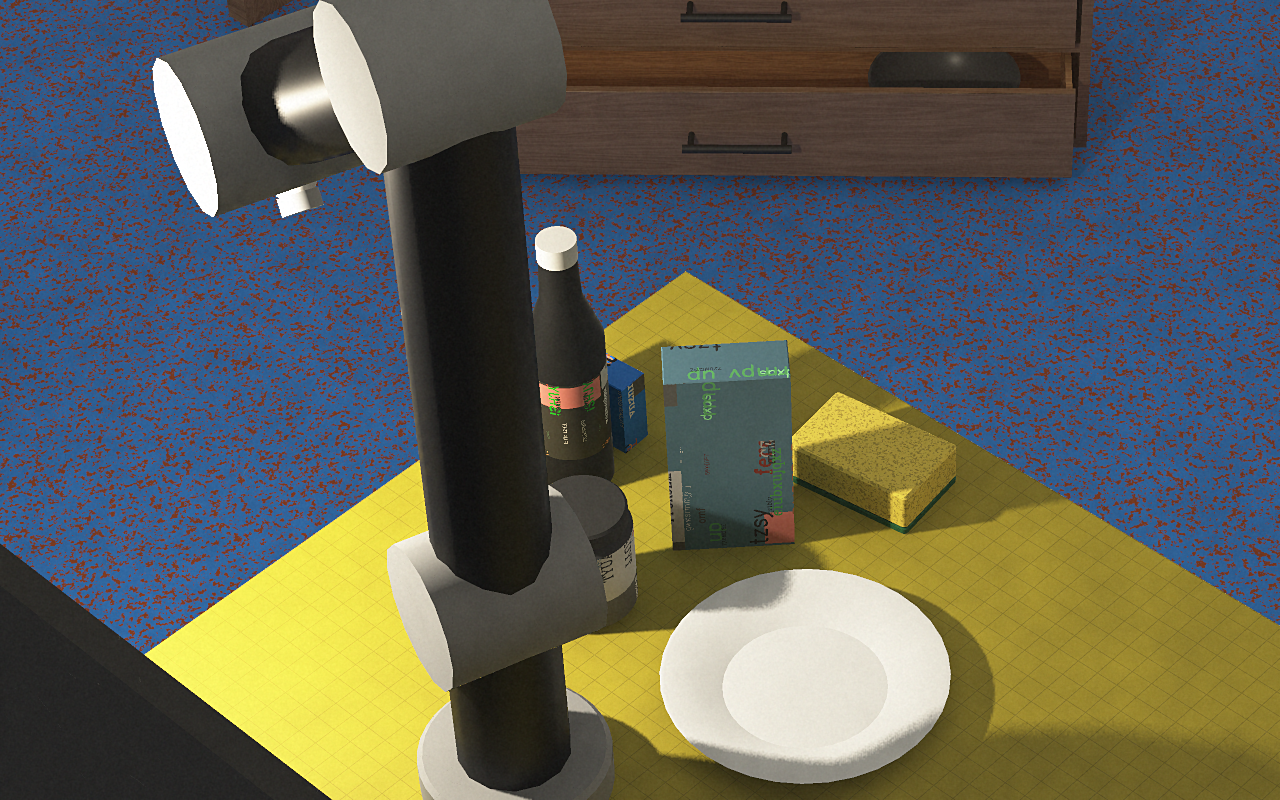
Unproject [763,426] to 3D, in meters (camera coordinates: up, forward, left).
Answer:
(-0.019, 2.459, -0.089)

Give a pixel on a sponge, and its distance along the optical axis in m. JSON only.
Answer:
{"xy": [872, 462], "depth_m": 2.547}

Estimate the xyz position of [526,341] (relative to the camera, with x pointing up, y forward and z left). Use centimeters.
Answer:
(3.6, 208.3, 6.9)

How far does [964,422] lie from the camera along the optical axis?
3.995 m

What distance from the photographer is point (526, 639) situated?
221.8 centimetres

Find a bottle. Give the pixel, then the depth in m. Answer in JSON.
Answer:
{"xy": [570, 364], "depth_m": 2.497}

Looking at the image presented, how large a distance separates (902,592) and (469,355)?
55.6cm

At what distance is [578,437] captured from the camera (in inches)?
100.27

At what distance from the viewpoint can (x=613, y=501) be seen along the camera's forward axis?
2.447m

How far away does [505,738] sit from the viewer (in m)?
2.295

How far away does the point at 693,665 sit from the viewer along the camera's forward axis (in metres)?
2.441

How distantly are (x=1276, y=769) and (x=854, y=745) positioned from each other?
291 millimetres

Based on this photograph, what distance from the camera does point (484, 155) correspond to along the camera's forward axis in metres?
1.964

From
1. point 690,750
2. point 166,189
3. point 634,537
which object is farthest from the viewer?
point 166,189

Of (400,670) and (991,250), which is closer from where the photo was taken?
(400,670)

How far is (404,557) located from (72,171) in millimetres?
2318

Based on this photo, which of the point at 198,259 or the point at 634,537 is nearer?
the point at 634,537

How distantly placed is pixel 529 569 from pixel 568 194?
2173 mm

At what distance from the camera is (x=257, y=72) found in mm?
2063
